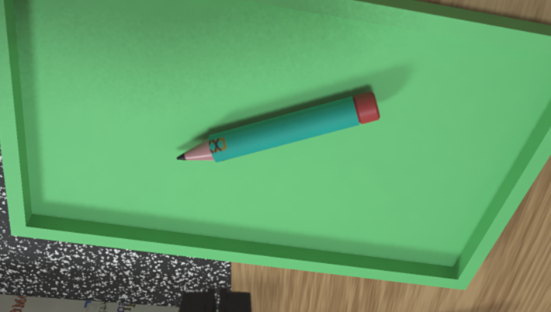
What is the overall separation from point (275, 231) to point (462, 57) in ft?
0.395

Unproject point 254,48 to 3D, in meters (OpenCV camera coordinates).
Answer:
(-0.008, -0.042, 0.212)

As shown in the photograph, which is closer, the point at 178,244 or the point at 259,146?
the point at 259,146

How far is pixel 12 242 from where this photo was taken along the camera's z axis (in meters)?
0.279

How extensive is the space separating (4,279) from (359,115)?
0.700ft

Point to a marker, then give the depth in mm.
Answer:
[286, 129], 223 mm

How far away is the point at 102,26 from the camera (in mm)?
205

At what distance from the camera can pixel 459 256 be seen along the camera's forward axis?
11.32 inches

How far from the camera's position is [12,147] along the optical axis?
0.228 meters

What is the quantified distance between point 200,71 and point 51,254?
0.455 ft

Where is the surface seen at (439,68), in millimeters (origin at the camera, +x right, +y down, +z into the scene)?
(65, -35, 220)

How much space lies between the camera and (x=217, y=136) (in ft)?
0.751

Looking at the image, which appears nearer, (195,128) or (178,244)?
(195,128)

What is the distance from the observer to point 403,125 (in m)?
0.236

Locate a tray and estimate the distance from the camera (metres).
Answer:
(254, 55), 0.214 metres

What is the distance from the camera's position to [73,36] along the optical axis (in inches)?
8.16

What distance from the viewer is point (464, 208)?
0.267m

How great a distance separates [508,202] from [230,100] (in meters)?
0.136
